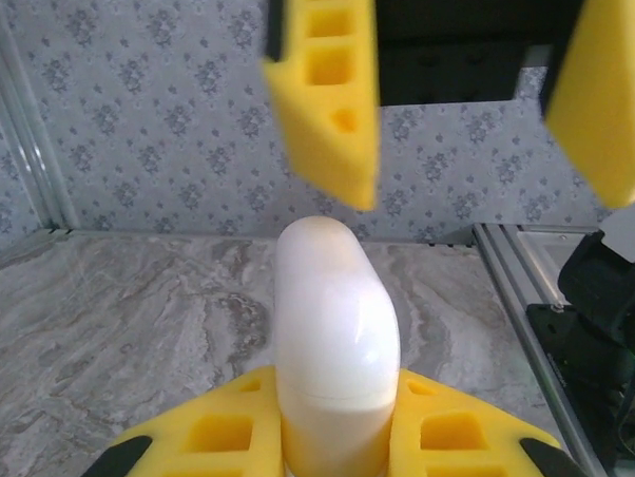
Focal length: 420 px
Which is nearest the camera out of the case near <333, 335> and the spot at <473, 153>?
The case near <333, 335>
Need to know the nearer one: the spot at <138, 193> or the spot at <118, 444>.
The spot at <118, 444>
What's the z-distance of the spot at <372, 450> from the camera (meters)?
0.067 m
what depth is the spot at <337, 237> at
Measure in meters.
0.087 m
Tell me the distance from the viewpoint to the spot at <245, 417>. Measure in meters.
0.069 m
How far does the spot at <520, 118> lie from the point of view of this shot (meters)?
0.601 m
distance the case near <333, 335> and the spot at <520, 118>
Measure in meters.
0.645 m
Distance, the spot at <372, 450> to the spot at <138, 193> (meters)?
0.736 m
